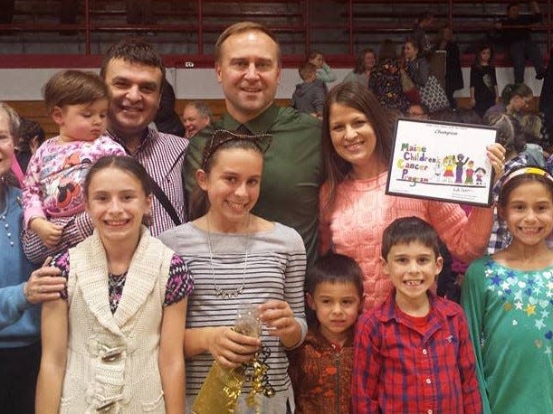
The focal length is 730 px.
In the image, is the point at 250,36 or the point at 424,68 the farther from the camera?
the point at 424,68

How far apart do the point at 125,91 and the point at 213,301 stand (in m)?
1.00

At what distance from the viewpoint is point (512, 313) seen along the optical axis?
278cm

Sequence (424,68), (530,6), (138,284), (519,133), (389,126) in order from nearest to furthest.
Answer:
(138,284) → (389,126) → (519,133) → (424,68) → (530,6)

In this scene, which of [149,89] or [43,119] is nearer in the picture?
[149,89]

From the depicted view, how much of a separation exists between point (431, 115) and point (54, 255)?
3250 mm

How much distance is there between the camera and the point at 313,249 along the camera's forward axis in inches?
118

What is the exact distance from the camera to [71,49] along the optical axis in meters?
12.2

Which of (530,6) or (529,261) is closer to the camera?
(529,261)

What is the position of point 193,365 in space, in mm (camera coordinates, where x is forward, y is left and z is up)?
(2615, 299, -569)

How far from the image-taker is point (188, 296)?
8.49 ft

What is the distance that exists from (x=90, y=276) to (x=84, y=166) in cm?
48

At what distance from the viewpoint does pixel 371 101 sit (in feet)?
9.46

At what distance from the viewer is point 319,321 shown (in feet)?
9.60

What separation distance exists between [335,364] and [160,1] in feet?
38.3

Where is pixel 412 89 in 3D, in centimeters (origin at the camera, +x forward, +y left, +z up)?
(919, -169, 147)

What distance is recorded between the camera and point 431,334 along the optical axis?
265cm

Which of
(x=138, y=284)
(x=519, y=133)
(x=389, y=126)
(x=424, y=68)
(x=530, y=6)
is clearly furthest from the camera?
(x=530, y=6)

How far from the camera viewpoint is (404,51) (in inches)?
386

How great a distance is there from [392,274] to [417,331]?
0.73 ft

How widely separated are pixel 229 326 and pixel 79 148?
901 mm

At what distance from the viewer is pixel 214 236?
2.65 m

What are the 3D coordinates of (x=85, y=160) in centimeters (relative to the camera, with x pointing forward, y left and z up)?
(273, 72, 18)
